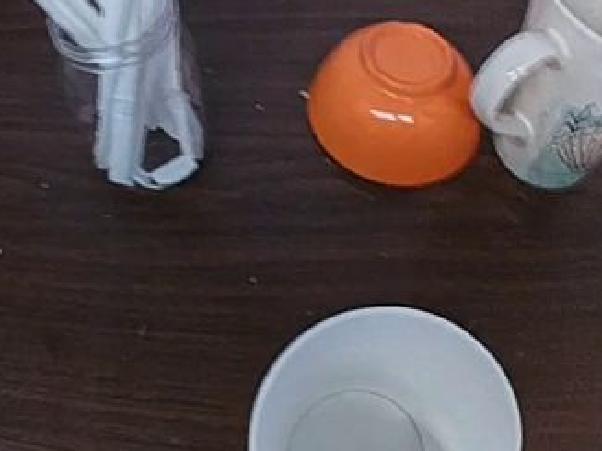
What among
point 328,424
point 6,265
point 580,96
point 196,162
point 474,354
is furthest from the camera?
point 196,162

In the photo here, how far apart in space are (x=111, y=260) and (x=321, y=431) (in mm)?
165

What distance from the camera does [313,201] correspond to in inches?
14.90

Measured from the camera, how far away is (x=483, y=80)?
292mm

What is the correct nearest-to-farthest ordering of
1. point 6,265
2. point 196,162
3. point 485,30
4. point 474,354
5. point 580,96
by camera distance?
point 474,354 < point 580,96 < point 6,265 < point 196,162 < point 485,30

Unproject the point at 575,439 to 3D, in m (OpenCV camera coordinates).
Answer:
(0.157, 0.118, 0.318)

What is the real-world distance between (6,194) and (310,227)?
19.6 centimetres

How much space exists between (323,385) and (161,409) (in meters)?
0.110

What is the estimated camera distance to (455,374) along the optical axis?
0.215 metres

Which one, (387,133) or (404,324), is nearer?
(404,324)

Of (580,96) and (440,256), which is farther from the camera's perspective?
(440,256)

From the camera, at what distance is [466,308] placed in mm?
351

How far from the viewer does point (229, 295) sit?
1.144 feet

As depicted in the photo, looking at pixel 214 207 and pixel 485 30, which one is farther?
pixel 485 30

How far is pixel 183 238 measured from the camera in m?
0.363

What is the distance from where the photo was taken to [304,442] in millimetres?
267

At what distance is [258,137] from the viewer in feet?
1.309

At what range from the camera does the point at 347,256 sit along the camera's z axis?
36.3 cm

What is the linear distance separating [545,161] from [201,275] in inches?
8.56

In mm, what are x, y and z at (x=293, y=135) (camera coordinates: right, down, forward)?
(-4, -58, 400)

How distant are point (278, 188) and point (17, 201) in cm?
16.7

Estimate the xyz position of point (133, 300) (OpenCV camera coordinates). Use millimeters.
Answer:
(-95, 43, 344)

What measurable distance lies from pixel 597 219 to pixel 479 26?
17.5 cm
